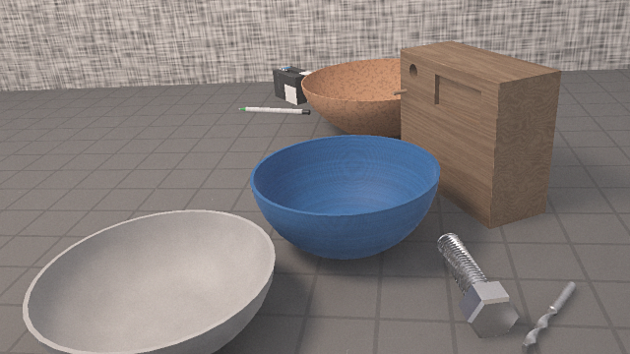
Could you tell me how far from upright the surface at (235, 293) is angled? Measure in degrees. 58°
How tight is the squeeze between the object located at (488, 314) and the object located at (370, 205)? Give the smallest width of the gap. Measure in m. 0.020 m
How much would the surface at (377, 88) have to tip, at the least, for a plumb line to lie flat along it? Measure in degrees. 42°
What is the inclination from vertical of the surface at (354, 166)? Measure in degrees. 26°
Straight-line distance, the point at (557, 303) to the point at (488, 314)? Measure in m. 0.061 m
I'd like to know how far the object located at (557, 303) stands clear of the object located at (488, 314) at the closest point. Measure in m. 0.010 m
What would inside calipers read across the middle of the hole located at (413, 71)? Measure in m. 0.015 m
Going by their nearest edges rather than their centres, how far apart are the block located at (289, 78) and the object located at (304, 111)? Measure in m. 0.036 m
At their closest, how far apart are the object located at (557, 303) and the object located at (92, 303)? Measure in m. 0.165 m
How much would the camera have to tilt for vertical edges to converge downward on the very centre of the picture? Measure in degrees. 65°
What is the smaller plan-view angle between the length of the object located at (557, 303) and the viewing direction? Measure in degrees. 44°
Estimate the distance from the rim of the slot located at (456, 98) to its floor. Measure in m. 0.005 m
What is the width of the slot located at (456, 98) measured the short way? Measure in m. 0.030 m
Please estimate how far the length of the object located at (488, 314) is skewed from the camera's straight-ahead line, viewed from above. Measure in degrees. 4°
